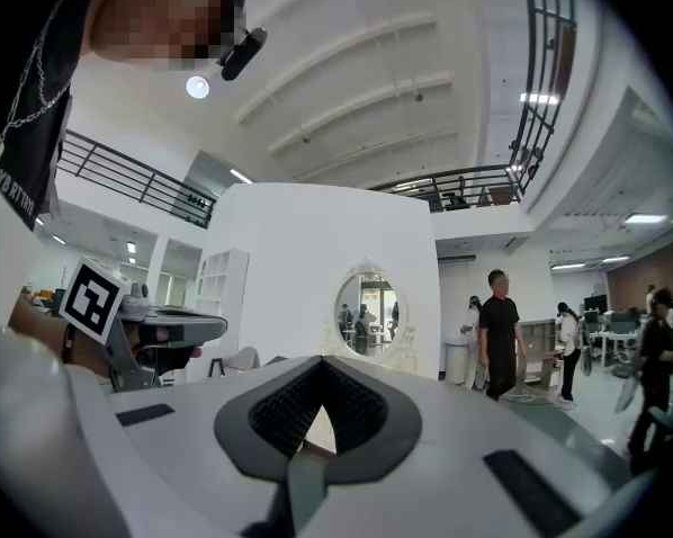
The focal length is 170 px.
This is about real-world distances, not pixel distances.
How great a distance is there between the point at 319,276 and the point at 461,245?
265.3 cm

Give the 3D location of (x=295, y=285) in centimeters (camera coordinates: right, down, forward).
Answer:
(-37.1, 14.8, 150.5)

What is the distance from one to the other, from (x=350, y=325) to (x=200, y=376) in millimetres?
1671

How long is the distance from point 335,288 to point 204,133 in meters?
4.760

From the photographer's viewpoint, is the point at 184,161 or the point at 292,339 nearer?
the point at 292,339

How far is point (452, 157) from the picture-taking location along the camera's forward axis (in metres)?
3.646

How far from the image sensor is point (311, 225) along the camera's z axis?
5.220 ft

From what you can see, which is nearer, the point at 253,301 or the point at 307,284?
the point at 307,284

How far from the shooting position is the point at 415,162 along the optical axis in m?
4.074

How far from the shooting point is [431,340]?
3.095ft

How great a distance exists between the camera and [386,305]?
1.134 meters

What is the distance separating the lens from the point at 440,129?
3.255 meters

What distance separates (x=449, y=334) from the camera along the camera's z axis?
262.8 cm

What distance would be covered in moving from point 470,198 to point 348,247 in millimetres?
2893

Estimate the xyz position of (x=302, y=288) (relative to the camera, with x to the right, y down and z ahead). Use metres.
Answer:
(-0.300, 0.173, 1.461)

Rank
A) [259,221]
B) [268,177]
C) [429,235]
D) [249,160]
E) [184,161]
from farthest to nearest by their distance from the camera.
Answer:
[268,177] → [249,160] → [184,161] → [259,221] → [429,235]

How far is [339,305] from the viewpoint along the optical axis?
50.66 inches

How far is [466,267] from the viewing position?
9.225 feet

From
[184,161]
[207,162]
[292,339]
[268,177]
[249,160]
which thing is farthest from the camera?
[268,177]

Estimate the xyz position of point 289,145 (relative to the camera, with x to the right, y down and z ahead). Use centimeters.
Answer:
(-129.7, -355.9, 417.4)

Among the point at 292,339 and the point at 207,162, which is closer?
the point at 292,339

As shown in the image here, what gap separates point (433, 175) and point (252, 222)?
332.2 centimetres

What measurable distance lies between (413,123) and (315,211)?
13.498 feet
